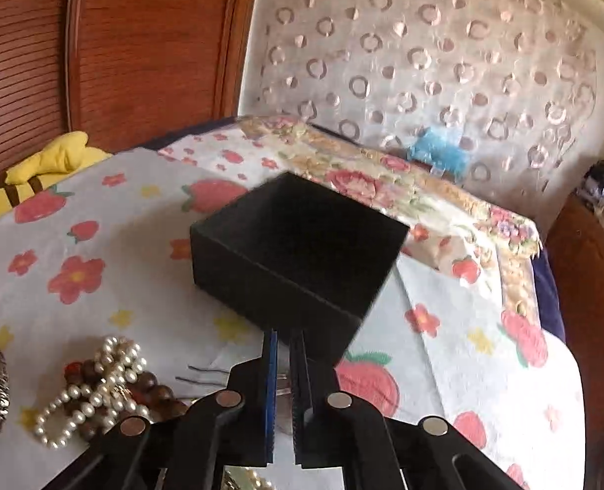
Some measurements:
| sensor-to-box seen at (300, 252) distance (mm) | 270 |
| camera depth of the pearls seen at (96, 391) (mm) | 126 |
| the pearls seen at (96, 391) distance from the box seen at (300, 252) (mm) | 196 |
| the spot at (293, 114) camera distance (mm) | 2083 |
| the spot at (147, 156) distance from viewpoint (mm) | 389 |
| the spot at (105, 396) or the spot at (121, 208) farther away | spot at (121, 208) |
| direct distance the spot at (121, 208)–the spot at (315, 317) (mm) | 245 |
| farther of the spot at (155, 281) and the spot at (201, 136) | spot at (201, 136) |
